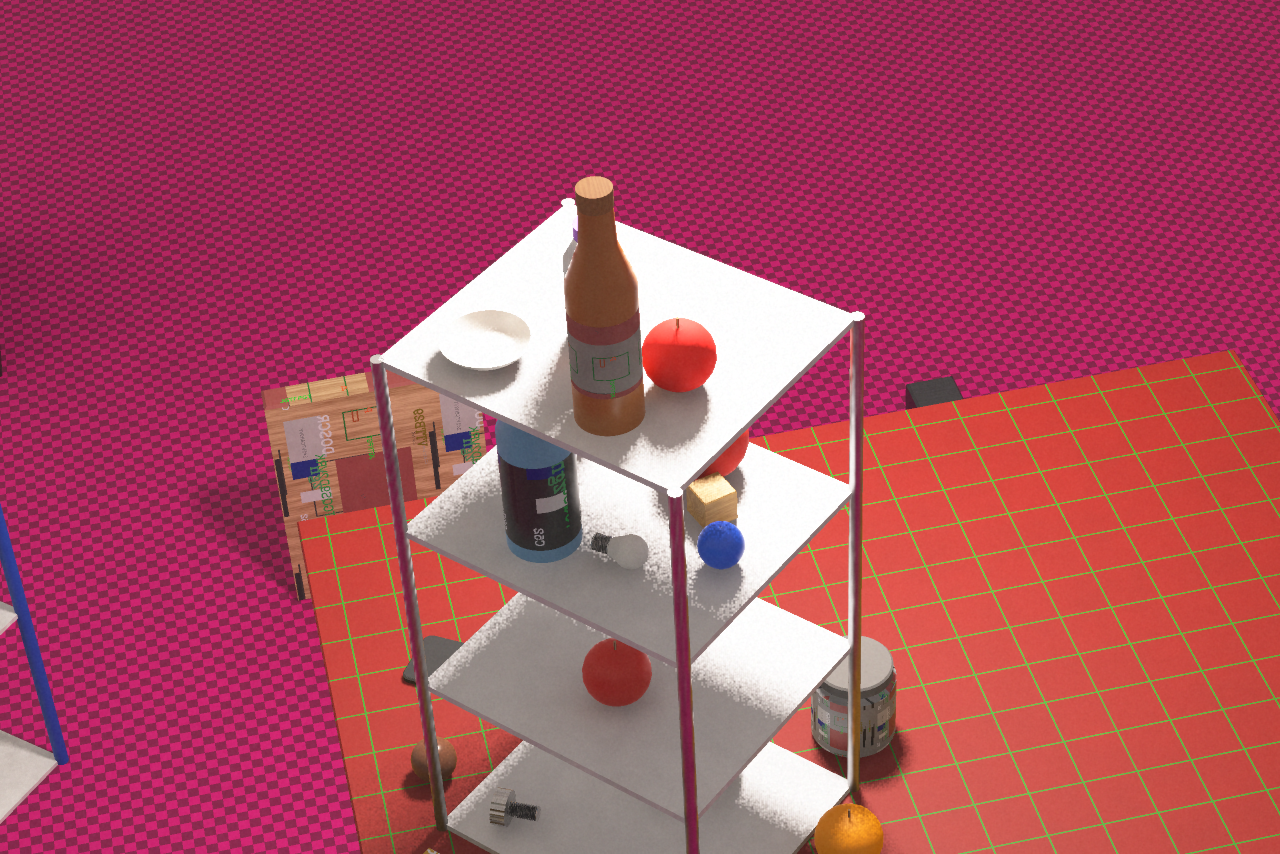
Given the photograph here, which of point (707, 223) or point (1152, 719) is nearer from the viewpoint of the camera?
point (1152, 719)

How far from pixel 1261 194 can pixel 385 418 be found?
2951 mm

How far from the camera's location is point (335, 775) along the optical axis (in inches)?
155.80

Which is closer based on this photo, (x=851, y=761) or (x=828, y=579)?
(x=851, y=761)

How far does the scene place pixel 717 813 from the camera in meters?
2.71

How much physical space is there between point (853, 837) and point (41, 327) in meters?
2.60

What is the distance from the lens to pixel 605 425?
2230 millimetres

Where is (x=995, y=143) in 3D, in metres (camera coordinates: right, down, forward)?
(0.673, -0.537, 5.111)

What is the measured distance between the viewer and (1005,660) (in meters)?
2.86

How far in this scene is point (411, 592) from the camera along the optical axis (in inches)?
98.51

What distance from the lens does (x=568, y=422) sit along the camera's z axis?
225.3 centimetres

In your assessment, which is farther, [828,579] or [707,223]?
[707,223]

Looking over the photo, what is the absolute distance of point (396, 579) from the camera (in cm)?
300.3

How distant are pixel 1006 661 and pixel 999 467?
1.024ft

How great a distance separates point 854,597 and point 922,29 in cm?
305.1

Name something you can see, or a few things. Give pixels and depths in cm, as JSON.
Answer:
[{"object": "ball", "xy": [444, 758], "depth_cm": 274.1}]

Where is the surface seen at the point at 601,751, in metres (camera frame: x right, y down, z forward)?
(-0.036, 0.302, 2.510)

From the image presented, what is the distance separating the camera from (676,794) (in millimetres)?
2465
